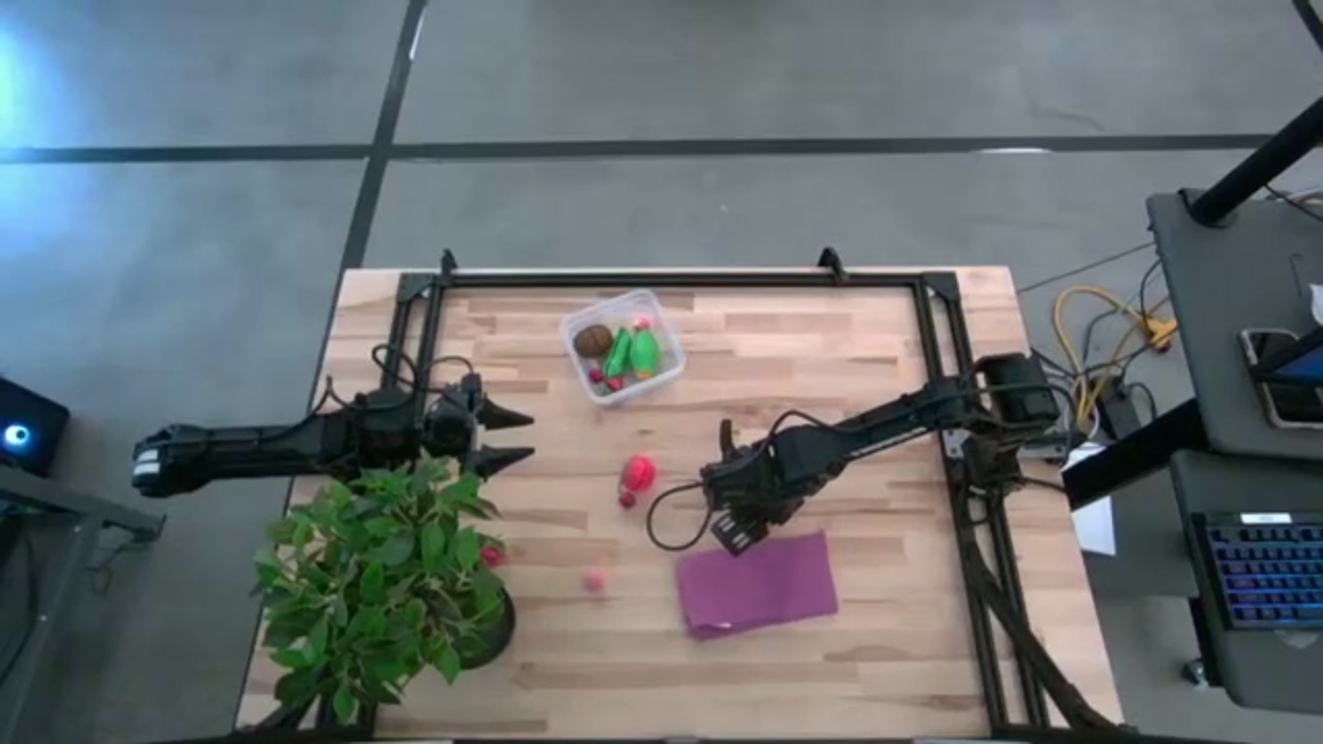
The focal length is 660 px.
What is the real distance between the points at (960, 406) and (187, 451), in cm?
91.5
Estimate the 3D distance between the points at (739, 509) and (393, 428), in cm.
48.3
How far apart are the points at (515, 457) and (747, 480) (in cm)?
32.2
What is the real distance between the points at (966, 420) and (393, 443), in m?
0.670
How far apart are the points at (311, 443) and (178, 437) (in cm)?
16.0
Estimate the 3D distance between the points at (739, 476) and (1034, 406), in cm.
33.5
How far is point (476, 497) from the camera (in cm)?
86.0
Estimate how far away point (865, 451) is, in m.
0.741
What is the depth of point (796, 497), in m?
0.784
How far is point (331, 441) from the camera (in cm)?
84.9
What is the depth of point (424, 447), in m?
0.875
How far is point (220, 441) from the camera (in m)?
0.835
